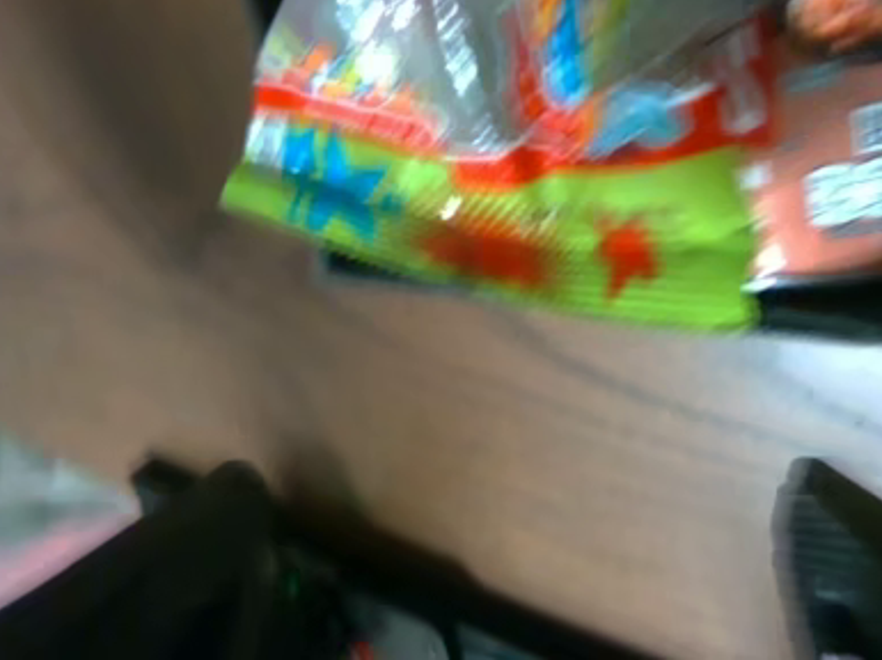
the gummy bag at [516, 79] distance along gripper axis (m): 0.06
